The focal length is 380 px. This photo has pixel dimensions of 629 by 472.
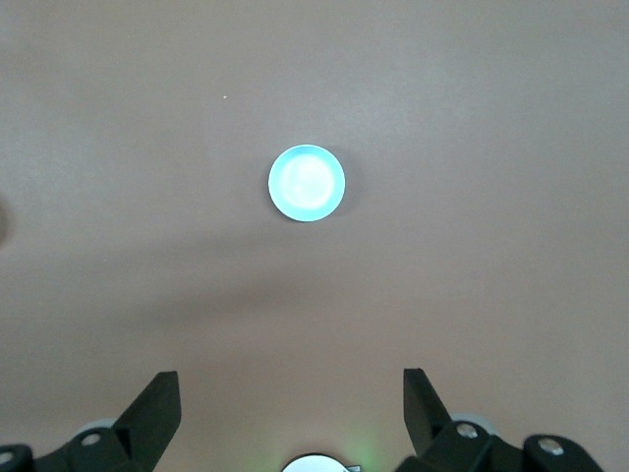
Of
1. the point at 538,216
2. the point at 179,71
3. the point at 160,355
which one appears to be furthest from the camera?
the point at 160,355

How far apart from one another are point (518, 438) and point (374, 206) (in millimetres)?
543

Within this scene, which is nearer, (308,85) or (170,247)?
(308,85)

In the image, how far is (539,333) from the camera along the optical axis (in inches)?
27.47

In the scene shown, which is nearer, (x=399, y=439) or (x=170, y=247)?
(x=170, y=247)

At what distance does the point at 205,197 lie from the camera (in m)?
0.64

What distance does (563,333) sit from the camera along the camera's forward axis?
69.8 centimetres

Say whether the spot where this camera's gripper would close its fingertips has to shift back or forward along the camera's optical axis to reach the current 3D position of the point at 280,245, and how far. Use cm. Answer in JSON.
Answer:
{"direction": "forward", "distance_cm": 49.7}

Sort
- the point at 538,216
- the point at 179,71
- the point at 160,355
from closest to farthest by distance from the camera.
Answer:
the point at 179,71 < the point at 538,216 < the point at 160,355

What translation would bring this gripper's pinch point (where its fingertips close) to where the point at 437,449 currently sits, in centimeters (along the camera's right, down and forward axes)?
(4.2, -0.4, -6.6)

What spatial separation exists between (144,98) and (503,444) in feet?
2.19

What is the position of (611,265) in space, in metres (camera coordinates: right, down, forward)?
(0.527, 0.049, 0.674)

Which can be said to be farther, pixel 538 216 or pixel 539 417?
pixel 539 417

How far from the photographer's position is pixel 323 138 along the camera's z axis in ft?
2.06

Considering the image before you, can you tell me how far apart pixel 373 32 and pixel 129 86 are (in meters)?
0.40

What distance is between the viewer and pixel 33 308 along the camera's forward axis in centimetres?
67.8

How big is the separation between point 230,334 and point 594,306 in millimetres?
666

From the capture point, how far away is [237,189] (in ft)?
2.10

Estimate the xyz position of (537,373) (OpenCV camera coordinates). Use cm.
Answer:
(41.6, 25.7, 71.3)

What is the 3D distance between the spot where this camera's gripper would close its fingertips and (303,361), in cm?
56.5

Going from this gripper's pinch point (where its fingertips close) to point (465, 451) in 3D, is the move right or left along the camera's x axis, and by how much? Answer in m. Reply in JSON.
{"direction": "right", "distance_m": 0.048}

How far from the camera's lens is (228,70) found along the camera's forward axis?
605 mm

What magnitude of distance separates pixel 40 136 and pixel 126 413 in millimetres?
679

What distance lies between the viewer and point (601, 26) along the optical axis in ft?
1.96

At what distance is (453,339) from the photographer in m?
0.70

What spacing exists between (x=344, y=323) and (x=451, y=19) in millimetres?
533

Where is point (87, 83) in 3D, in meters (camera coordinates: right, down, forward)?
(-0.368, -0.248, 0.606)
